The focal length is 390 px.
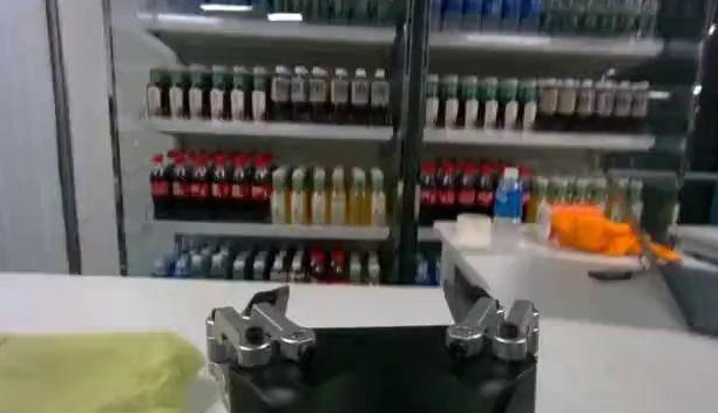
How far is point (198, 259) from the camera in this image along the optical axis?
142.1 centimetres

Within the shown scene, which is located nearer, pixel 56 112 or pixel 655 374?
pixel 655 374

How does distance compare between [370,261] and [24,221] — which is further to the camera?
[24,221]

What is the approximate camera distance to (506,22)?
141.9cm

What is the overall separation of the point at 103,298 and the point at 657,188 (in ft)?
5.632

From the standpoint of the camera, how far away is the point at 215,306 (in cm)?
60.1

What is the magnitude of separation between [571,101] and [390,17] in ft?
2.403

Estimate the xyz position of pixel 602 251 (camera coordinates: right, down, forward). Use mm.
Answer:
(612, 114, 966)

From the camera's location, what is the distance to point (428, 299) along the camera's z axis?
25.87 inches

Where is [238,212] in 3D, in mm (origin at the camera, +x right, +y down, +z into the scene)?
(-447, 24, 1442)

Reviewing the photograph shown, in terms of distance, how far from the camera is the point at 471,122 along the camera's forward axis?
4.686ft

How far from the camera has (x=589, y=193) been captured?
145.0 cm

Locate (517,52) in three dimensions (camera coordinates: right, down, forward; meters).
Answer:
(0.579, -0.561, 1.413)

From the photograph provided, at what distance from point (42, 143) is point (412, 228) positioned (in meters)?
1.898

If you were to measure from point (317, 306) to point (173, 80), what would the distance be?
1136 millimetres

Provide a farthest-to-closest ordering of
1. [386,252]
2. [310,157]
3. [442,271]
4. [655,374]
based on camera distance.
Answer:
1. [310,157]
2. [386,252]
3. [442,271]
4. [655,374]

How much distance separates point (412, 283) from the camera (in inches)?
54.69

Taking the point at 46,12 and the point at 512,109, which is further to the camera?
the point at 46,12

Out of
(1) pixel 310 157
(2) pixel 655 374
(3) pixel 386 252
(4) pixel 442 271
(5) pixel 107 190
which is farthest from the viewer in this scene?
(5) pixel 107 190

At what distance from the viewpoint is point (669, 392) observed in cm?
42.5

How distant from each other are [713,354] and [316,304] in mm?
555

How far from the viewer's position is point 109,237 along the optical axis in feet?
6.600

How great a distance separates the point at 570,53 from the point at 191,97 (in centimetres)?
137.7
